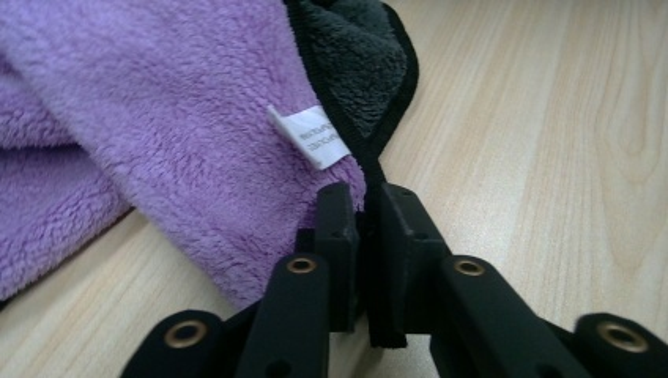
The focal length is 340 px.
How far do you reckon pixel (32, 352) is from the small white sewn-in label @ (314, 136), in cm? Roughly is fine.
They're about 10 cm apart.

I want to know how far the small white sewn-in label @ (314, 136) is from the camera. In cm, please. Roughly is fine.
Close to 10 cm.

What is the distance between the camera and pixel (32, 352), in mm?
That's 96 mm.

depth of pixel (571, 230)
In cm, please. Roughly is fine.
Maybe 12 cm.

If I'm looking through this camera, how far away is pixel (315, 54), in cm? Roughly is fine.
Close to 14 cm.

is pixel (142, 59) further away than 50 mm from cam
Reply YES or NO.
YES.

